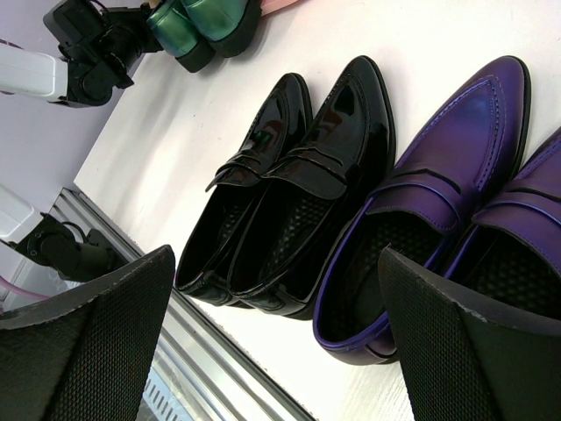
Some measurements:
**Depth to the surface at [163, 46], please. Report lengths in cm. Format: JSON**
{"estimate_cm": 55.1}

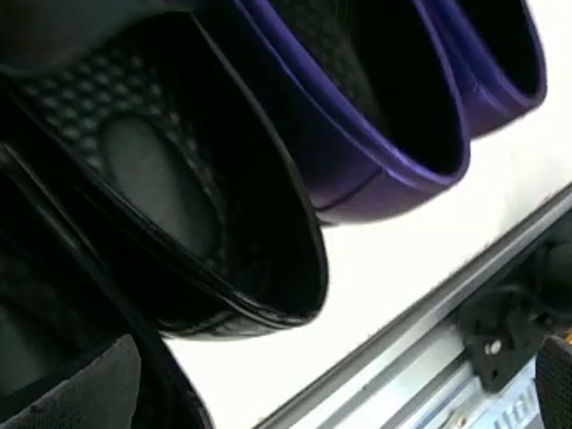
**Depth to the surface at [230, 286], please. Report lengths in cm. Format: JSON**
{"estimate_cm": 21.4}

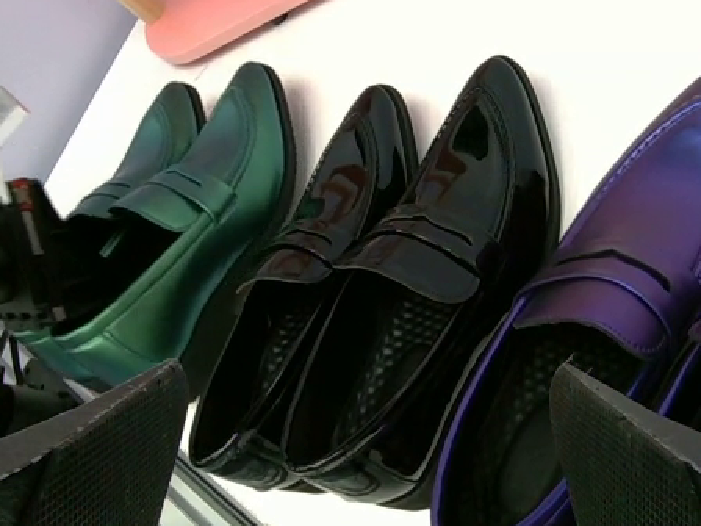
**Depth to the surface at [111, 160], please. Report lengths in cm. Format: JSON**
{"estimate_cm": 73.2}

